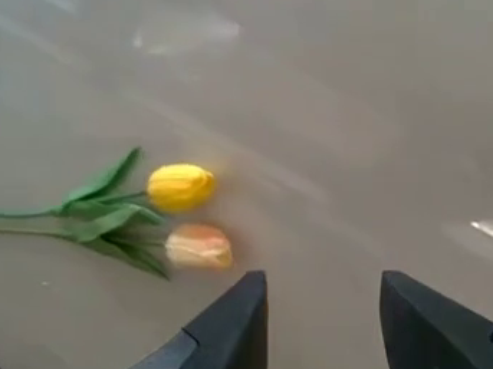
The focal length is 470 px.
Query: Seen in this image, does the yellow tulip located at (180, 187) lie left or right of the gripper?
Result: Left.
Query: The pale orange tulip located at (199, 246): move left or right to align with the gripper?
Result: Right.
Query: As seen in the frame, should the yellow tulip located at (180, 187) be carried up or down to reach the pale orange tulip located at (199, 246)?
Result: Down.
